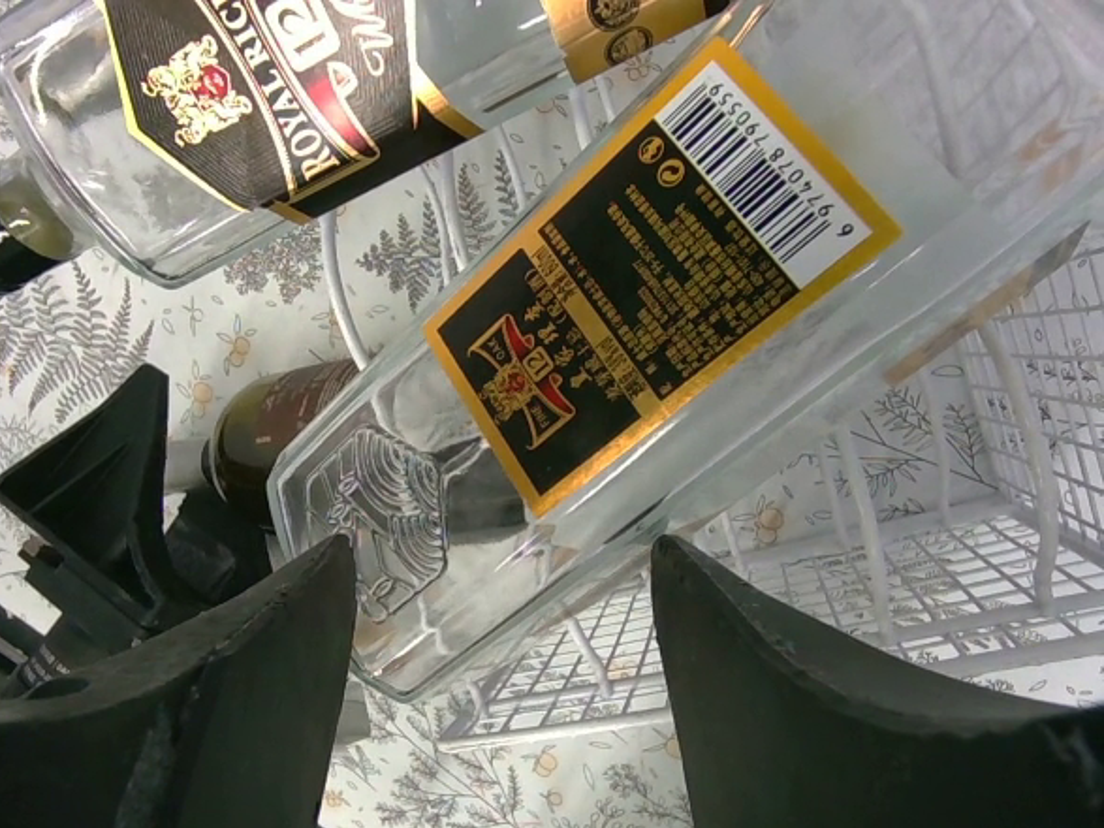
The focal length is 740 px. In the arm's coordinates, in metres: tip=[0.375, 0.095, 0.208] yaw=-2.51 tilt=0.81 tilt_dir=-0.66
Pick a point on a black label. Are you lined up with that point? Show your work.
Black label: at (258, 111)
Where the gripper would land if lowered vertically: (500, 555)
Offset right in the image ≈ -0.050 m
Offset up in the image ≈ 0.091 m
Image right, in the arm's axes = (cos(yaw), sin(yaw)) = (cos(-2.51), sin(-2.51)) = (-0.807, -0.590)
Image up, in the arm's axes = (-sin(yaw), cos(yaw)) = (0.590, -0.807)
Move = offset right × image right + offset up × image up = -0.050 × (-0.807, -0.590) + 0.091 × (0.590, -0.807) = (0.094, -0.044) m
Goal = tip + move = (0.375, 0.095) + (0.094, -0.044) = (0.469, 0.051) m
Distance to move = √(0.094² + (-0.044)²) = 0.104 m
Lined up (within 0.02 m)? 0.104 ≥ 0.02, so no
